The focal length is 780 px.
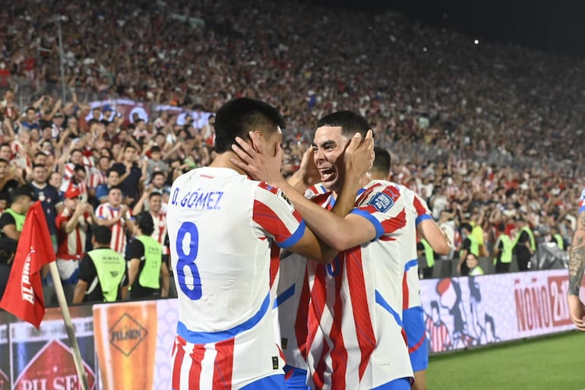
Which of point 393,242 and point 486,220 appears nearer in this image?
point 393,242

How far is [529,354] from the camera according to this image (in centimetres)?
1103

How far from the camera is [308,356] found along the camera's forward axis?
3.67m

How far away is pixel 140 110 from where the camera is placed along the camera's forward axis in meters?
14.9

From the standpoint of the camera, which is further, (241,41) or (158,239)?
(241,41)

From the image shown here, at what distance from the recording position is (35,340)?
6457mm

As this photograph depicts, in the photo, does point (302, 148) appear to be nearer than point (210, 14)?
Yes

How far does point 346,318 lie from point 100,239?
523 cm

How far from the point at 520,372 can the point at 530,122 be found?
93.6 feet

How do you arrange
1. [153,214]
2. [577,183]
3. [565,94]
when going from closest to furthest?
[153,214] → [577,183] → [565,94]

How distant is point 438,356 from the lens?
35.3 feet

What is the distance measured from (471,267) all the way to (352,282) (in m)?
10.9

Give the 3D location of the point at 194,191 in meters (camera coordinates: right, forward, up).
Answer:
(-0.41, 3.26, 0.01)

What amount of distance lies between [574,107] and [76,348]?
1539 inches

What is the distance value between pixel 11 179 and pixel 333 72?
22.8 metres

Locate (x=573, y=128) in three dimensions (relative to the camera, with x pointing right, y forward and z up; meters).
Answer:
(13.68, 37.94, 3.22)

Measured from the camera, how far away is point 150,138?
13.9 metres

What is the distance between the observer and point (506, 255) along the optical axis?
15102mm

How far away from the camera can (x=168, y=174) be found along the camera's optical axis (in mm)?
12078

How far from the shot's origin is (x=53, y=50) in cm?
1878

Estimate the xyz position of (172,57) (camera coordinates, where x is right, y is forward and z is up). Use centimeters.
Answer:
(-364, 2372, 419)

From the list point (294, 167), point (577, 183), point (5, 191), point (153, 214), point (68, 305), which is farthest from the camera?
point (577, 183)

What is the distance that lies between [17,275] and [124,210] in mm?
4168
